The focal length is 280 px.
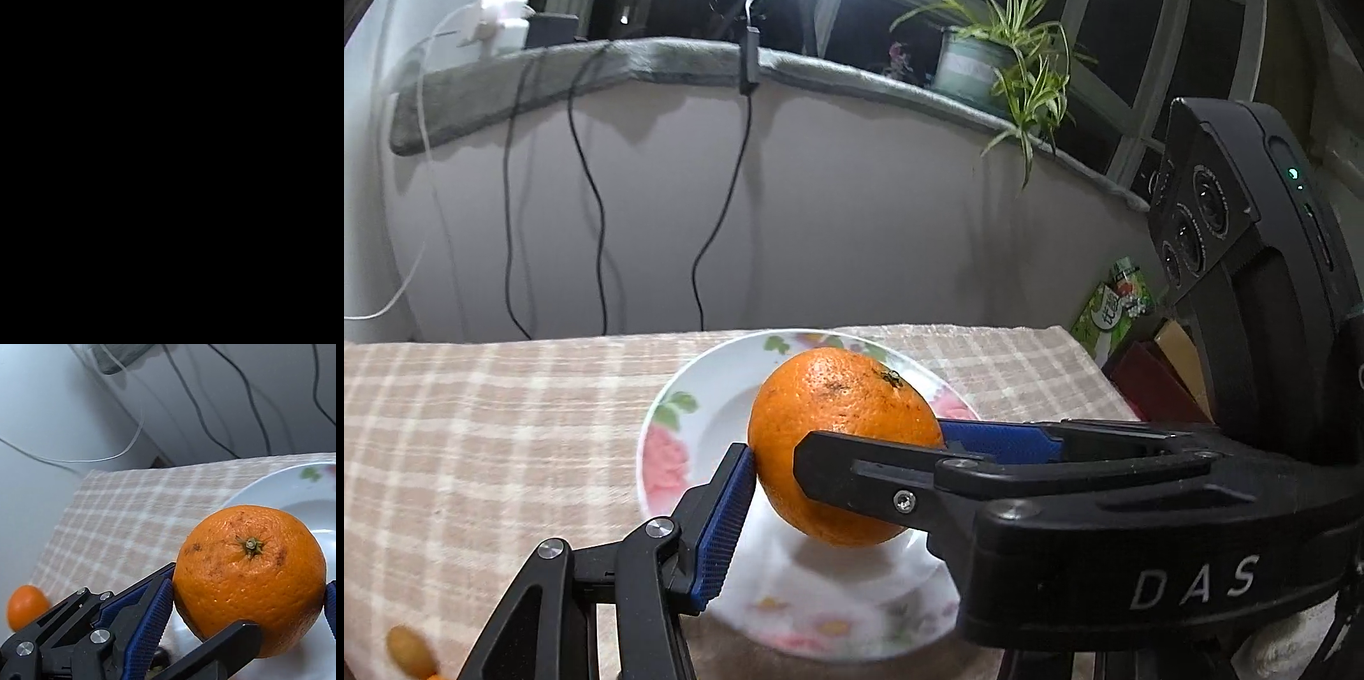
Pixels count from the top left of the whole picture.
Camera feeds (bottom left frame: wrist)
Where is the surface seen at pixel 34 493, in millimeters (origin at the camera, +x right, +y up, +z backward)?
(-264, 35, -490)

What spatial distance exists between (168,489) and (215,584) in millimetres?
241

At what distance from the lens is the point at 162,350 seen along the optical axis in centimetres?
41.4

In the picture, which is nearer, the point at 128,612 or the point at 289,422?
the point at 128,612

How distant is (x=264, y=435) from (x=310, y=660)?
0.423 meters

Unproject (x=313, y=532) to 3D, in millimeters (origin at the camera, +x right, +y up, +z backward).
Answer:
(102, -15, -175)

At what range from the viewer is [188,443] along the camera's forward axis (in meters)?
0.604

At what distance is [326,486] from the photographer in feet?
0.554

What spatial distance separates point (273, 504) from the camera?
19.4cm

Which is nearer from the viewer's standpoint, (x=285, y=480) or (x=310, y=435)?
(x=285, y=480)

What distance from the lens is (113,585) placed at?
0.984 ft

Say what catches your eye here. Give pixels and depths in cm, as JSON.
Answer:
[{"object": "mandarin", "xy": [27, 605], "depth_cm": 32.7}, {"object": "large orange", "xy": [248, 578], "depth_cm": 9.6}, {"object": "dark fruit", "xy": [163, 657], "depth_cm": 19.2}]

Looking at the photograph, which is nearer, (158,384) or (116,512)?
(116,512)

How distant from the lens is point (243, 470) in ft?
0.895

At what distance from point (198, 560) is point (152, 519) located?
0.697 feet

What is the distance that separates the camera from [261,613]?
9.2 cm

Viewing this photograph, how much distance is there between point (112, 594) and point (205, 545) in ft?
0.218

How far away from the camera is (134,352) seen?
17.25 inches
